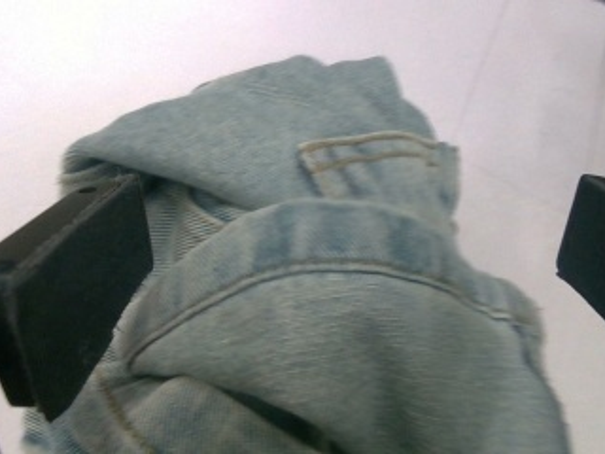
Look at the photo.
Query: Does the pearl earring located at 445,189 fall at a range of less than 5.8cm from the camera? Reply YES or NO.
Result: Pearl earring not found.
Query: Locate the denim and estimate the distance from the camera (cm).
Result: 335,284, 7.7cm
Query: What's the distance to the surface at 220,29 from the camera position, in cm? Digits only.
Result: 26.4
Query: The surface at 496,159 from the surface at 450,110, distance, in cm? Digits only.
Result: 4.4
